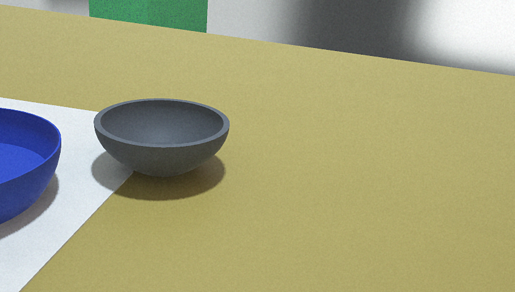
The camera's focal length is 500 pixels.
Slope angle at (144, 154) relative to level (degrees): 77
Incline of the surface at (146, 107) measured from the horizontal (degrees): 78
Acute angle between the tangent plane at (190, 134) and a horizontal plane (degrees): 47
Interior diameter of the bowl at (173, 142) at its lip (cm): 8.0
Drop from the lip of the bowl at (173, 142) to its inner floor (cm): 2.6
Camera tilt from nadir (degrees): 66
